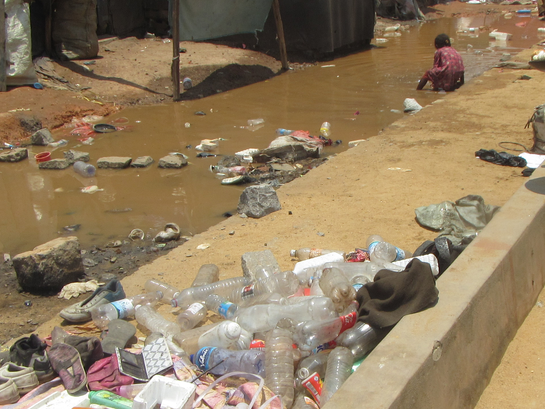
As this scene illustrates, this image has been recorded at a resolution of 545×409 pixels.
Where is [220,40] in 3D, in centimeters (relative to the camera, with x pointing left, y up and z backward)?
(94, 301, -1362)

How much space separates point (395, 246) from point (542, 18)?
1331cm

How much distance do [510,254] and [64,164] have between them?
5517 mm

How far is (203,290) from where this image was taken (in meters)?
4.12

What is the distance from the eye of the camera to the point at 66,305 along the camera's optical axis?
463cm

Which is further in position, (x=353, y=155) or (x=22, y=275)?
(x=353, y=155)

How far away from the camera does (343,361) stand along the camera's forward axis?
3.18 metres

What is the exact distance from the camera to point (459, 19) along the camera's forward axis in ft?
61.7

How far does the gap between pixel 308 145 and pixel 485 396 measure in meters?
5.06

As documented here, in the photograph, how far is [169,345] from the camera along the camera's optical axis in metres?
3.50

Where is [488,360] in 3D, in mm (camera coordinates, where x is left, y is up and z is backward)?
(-944, -681, -3051)

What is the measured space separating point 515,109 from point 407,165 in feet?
9.04

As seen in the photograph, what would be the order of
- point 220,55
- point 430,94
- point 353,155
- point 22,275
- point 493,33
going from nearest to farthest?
1. point 22,275
2. point 353,155
3. point 430,94
4. point 220,55
5. point 493,33

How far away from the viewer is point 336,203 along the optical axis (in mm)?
5497

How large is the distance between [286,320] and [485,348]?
103cm

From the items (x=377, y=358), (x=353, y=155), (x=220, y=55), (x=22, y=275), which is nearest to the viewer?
(x=377, y=358)

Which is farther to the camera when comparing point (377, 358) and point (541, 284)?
point (541, 284)

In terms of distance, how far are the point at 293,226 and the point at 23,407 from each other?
236 cm

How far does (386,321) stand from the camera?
9.95 feet

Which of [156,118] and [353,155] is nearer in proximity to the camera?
[353,155]

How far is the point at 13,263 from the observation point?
5006 millimetres

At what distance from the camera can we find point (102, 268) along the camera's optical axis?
523 cm

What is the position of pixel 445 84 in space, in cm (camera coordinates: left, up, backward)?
(-254, 176, -1049)
